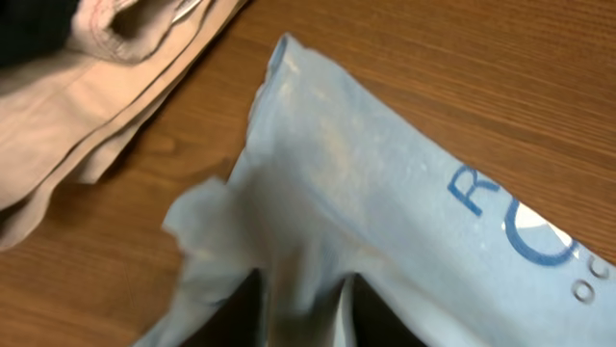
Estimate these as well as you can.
Q: Can you see if the cream garment at (x=22, y=221) is left of the fingertips?
A: Yes.
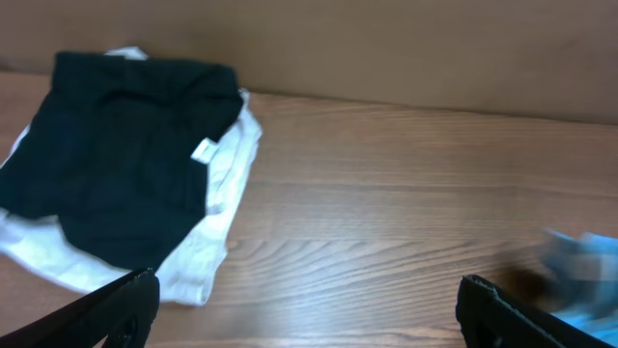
Q: Can you see if the cream garment at (x=35, y=245) is left of the fingertips?
A: Yes.
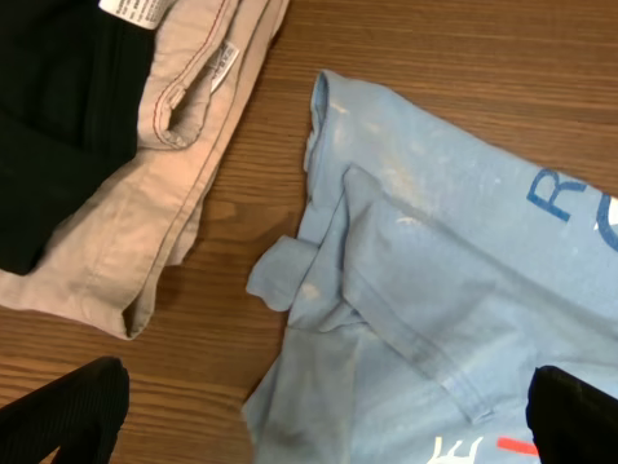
Q: Can you see if the cream garment at (x=89, y=284) is left of the fingertips?
A: Yes.
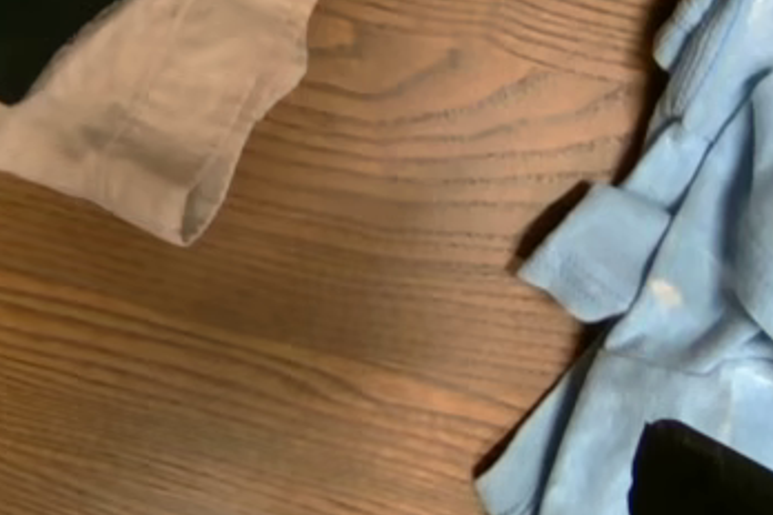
Q: Can you see if the cream garment at (x=125, y=132) is left of the fingertips?
A: Yes.
